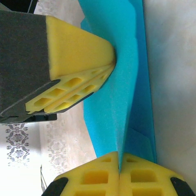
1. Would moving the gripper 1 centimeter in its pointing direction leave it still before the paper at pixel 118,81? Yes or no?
Yes.
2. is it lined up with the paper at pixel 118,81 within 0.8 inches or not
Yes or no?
No.
